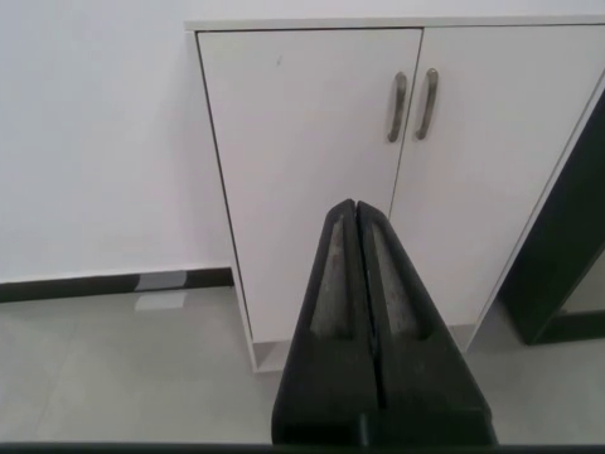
If you stretched a string from the spot at pixel (448, 88) straight to the spot at pixel (37, 310), how long would it be? A rough figure will do. Reply in plain English.
A string stretched from the spot at pixel (448, 88) to the spot at pixel (37, 310) would measure 111 centimetres.
From this vantage point, how far off is the spot at pixel (24, 164)? A rough figure will do. Reply in plain English.
The depth of the spot at pixel (24, 164) is 84 centimetres.
Kindly provide the distance between the spot at pixel (24, 164) and the spot at pixel (512, 278). A rough figure will do. Reply in plain English.
The real-world distance between the spot at pixel (24, 164) and the spot at pixel (512, 278) is approximately 122 centimetres.
Let me know the depth of the spot at pixel (512, 278). A rough figure will do. Reply in plain English.
The distance between the lens and the spot at pixel (512, 278) is 113 centimetres.
